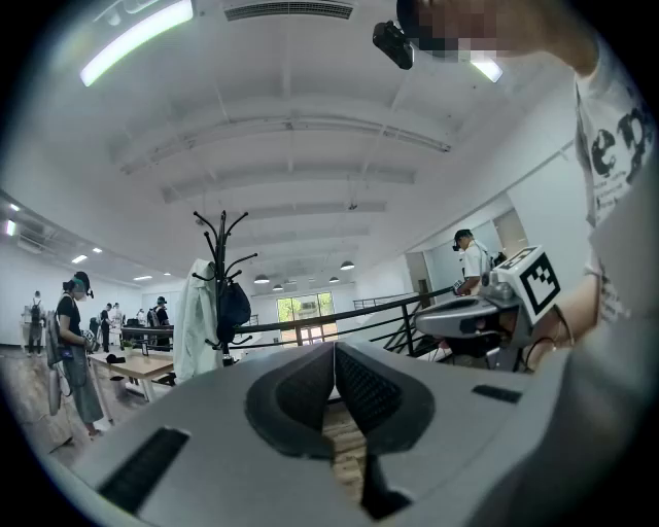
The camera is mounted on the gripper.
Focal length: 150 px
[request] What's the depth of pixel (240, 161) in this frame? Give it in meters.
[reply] 2.103m or so.
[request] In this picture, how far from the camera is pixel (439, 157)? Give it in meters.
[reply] I'd estimate 2.472m.
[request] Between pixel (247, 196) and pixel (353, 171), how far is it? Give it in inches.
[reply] About 89.5in.
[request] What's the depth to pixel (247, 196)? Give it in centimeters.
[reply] Roughly 294.0cm from the viewpoint.
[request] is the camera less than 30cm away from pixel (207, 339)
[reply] No
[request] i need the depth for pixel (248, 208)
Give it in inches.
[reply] Approximately 131.4in.
